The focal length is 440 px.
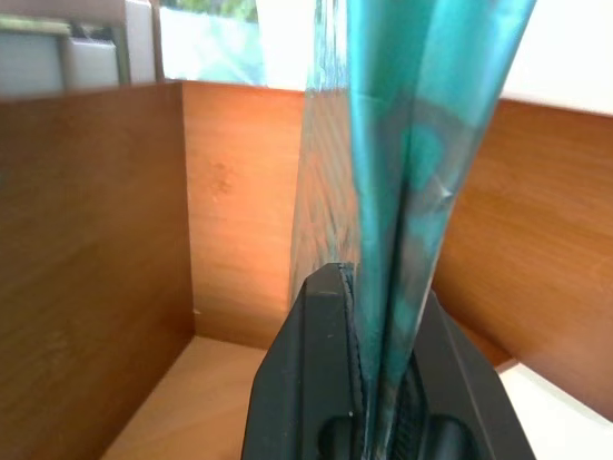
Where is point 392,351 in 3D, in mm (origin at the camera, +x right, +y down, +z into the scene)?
(13, 18, 63)

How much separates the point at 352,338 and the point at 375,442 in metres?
0.017

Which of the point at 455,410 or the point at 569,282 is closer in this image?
the point at 455,410

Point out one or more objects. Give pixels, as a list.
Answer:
- book (406, 139)

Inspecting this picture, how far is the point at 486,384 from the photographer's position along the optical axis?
6.2 cm

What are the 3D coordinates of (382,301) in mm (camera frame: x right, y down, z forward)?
(11, 10, 62)

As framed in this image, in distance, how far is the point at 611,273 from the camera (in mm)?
241

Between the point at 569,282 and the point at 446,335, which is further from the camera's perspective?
the point at 569,282

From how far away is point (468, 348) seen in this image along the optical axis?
6.7 centimetres

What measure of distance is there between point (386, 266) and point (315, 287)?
2.0 cm

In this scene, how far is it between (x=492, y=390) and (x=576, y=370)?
0.858 ft

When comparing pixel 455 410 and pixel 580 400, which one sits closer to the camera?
pixel 455 410

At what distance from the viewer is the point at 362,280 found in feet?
0.206

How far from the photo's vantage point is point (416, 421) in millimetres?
60

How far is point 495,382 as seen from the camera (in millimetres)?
63

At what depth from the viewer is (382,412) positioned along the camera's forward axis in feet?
0.217

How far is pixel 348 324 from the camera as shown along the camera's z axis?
0.231 ft

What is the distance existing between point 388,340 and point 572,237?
0.244 m
